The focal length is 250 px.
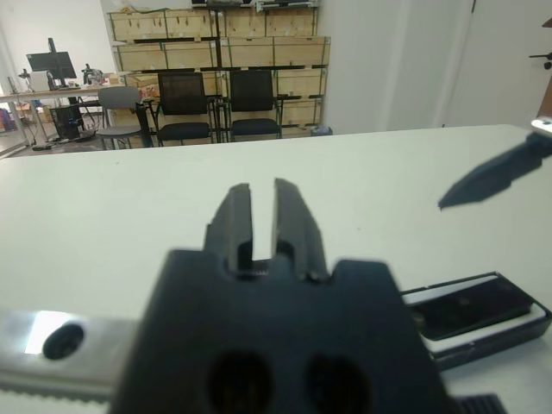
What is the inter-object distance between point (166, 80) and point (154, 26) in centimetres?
54.8

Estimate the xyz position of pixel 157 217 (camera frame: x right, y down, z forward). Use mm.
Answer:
(-135, 13, 333)

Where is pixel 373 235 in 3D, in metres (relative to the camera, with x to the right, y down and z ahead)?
(0.124, 0.031, 0.281)

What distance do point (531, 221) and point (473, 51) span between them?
271.7 centimetres

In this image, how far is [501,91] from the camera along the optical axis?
6.378 ft

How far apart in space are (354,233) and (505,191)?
0.881 ft

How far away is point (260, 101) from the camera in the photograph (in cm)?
229.3

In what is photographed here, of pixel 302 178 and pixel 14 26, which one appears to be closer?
pixel 302 178

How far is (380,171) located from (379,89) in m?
2.468

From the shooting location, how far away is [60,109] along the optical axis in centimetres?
297.0

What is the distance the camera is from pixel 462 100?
228.9cm

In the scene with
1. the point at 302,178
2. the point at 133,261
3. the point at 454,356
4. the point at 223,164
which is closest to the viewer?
the point at 454,356

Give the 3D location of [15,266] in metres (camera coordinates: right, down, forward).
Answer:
(-0.250, 0.060, 0.255)

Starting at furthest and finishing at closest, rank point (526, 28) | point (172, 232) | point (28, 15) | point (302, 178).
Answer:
point (28, 15), point (526, 28), point (302, 178), point (172, 232)

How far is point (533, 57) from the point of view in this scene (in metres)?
1.674

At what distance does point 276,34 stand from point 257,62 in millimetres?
345

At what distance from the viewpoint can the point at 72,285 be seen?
0.231 m

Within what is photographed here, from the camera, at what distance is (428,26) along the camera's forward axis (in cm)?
219.9

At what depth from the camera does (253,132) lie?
7.154 ft

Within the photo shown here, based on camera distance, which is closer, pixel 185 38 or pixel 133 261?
pixel 133 261

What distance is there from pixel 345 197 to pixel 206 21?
2592mm

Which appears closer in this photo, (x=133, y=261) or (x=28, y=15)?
(x=133, y=261)

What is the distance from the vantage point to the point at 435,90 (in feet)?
7.943
